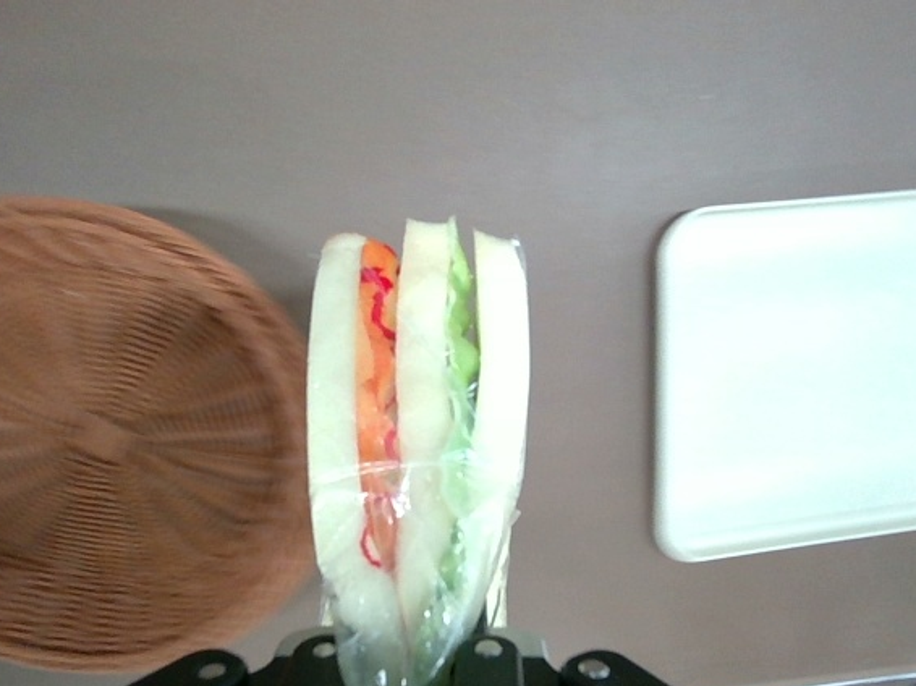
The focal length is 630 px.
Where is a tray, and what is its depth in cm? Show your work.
Location: (824, 374)
Endpoints: (819, 199), (819, 542)
Span in pixels = 542 - 199 = 343 px
Real span ≈ 26.6 cm
Distance from the camera = focal length * real span / span in pixels = 630 * 26.6 / 343 = 48.9 cm
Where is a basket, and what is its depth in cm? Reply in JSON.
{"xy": [96, 436], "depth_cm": 39.9}
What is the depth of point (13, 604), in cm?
40.4
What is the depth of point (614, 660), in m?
0.110
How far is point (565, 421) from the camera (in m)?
0.453
